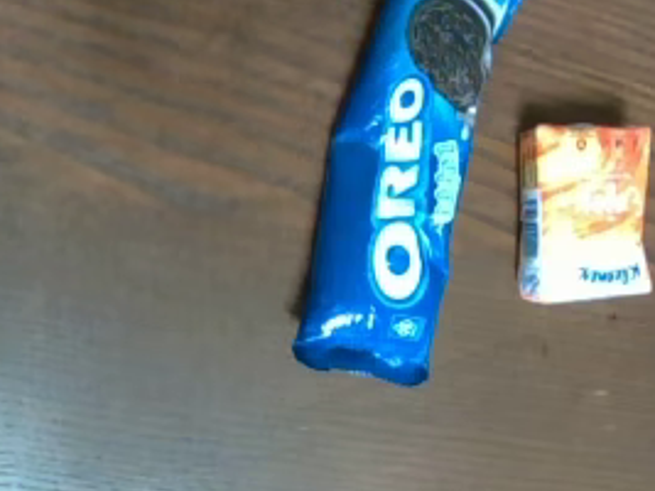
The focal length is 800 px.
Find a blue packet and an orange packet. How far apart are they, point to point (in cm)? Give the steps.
Blue packet: pixel (415, 128), depth ~ 30.8 cm
Orange packet: pixel (587, 212), depth ~ 33.2 cm
Gap in the image plane ~ 8.0 cm
Depth gap = 33.2 - 30.8 = 2.4 cm
Total distance = sqrt(gap in the image plane**2 + depth gap**2) = sqrt(8.0**2 + 2.4**2) = 8.4 cm
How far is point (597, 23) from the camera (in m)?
0.361
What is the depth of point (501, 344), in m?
0.361
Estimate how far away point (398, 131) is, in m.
0.308
